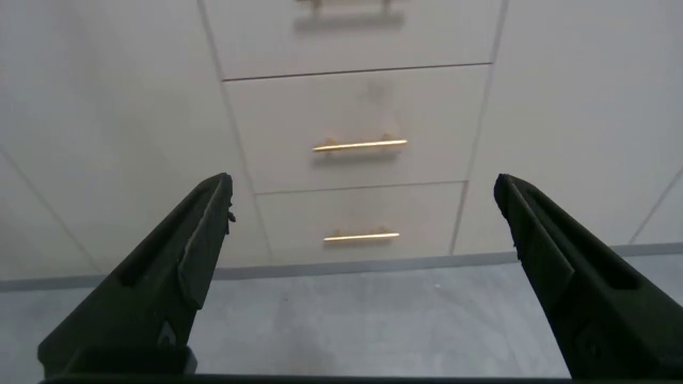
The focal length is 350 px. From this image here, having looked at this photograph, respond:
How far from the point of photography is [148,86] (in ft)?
1.756

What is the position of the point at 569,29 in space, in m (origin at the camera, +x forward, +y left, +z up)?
(0.495, -0.329, 0.230)

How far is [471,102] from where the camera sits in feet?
1.849

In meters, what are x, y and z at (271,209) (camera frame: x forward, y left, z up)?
(0.716, 0.136, -0.039)

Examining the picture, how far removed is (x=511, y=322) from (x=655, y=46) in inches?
21.52

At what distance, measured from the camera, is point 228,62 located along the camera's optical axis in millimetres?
513

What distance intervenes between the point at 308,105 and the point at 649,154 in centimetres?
64.0

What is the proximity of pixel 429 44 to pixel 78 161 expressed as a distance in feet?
2.076

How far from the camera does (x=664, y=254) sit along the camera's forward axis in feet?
2.682

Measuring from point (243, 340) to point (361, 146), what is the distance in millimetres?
495

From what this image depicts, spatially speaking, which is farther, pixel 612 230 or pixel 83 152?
pixel 612 230

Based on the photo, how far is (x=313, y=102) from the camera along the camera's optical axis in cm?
55.8

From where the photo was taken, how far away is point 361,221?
29.08 inches

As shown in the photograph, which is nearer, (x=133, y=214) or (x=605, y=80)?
(x=605, y=80)

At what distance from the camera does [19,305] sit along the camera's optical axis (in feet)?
2.834

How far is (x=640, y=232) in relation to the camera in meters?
0.817

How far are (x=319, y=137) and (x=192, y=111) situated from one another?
209 millimetres

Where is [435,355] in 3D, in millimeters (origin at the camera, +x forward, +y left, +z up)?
(696, -195, -330)

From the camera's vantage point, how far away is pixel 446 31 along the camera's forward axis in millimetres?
491

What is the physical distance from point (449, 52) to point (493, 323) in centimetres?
55.5

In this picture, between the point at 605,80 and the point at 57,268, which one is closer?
the point at 605,80
